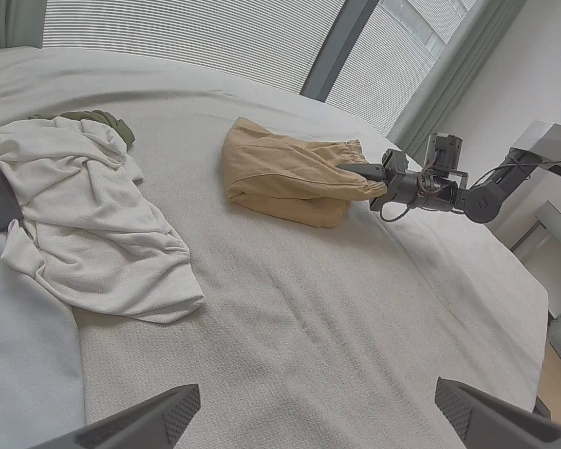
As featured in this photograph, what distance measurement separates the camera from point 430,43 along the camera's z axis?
4.321 ft

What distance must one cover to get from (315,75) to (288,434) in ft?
5.161

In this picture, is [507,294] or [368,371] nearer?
[368,371]

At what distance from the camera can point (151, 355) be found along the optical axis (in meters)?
0.153

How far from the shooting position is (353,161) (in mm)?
408

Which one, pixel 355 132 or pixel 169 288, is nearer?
pixel 169 288

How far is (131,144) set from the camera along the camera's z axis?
334 mm

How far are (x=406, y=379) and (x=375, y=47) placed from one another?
165.3 centimetres

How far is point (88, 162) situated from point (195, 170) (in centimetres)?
14.8

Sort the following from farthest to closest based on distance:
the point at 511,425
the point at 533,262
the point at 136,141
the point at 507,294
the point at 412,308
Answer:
the point at 533,262
the point at 507,294
the point at 136,141
the point at 412,308
the point at 511,425

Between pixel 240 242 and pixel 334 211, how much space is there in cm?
15.1

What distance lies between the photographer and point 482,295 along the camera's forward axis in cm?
38.8

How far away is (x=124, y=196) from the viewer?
21.7 centimetres

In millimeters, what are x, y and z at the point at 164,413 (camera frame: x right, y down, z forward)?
(-39, 58, 64)

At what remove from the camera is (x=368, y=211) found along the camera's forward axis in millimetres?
448

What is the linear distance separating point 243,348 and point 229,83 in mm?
895

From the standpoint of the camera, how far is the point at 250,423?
13.8 cm

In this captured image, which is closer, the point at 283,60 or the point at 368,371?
the point at 368,371

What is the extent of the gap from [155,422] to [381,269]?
330 mm

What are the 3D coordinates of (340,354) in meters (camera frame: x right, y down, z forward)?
(0.053, 0.119, 0.207)

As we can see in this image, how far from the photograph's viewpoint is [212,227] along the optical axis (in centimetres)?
27.5

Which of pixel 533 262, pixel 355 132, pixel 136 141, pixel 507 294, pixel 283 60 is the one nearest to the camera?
pixel 136 141

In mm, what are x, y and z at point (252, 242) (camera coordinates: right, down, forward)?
(-32, 20, 278)
